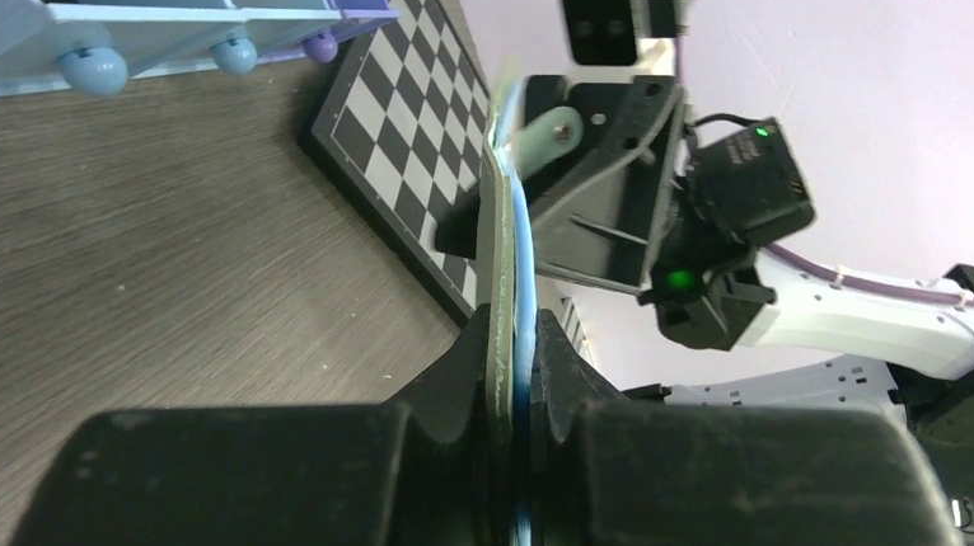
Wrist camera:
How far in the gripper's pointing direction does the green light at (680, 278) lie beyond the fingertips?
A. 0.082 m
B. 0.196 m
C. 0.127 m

C

